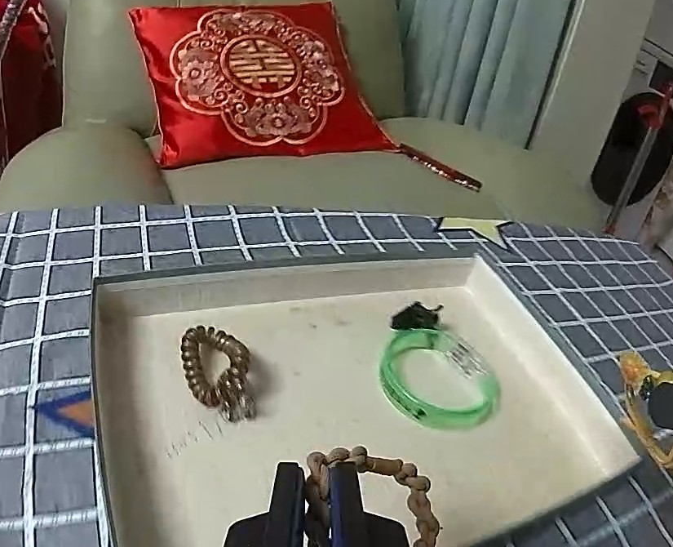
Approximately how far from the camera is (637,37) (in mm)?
1018

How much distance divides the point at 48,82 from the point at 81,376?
1.221m

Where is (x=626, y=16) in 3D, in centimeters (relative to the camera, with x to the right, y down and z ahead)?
(69.8, -65.3, 96.8)

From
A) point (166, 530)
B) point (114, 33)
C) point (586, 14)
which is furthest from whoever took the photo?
point (586, 14)

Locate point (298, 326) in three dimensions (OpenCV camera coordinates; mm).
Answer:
(-25, 35, 328)

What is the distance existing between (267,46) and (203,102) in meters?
0.178

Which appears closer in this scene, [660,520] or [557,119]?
[660,520]

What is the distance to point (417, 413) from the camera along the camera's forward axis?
0.281m

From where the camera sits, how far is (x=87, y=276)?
1.114ft

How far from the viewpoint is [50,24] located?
3.782 ft

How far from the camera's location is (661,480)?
0.279 metres

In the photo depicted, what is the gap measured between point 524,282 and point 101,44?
885 millimetres

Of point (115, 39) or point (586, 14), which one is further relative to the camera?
point (586, 14)

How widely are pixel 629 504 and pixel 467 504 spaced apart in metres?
0.123

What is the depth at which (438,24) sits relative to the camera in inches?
46.63

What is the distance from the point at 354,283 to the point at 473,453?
0.150 m

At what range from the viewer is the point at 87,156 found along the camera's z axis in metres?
0.620

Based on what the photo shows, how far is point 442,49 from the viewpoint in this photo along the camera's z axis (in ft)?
3.885

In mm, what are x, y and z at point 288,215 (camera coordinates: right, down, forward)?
(-43, -53, 455)

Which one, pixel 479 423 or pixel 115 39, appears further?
pixel 115 39

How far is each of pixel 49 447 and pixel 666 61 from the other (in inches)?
78.91

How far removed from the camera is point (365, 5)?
1074 mm

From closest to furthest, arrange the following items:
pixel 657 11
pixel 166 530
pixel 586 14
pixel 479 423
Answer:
pixel 166 530 → pixel 479 423 → pixel 586 14 → pixel 657 11
